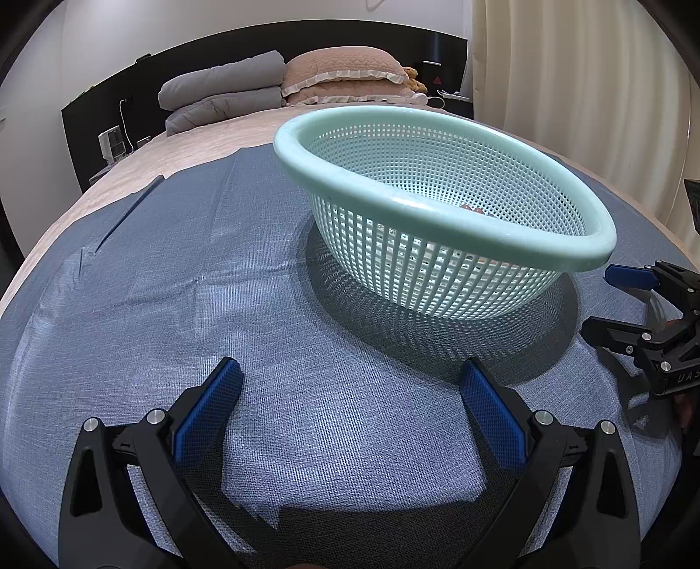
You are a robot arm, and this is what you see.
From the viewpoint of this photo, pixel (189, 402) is 7.4 centimetres away.
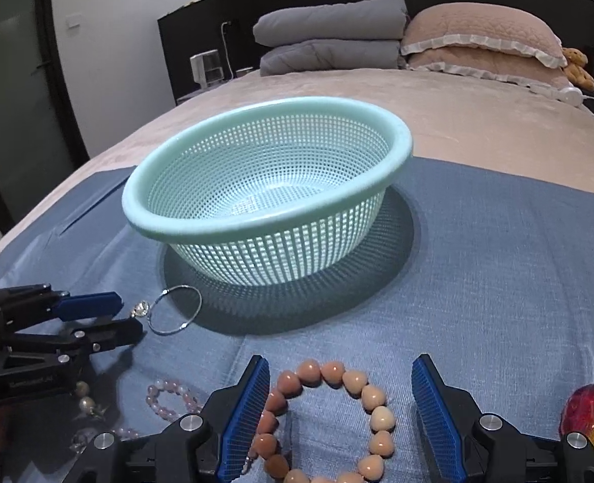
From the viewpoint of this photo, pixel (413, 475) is 10.5 centimetres away.
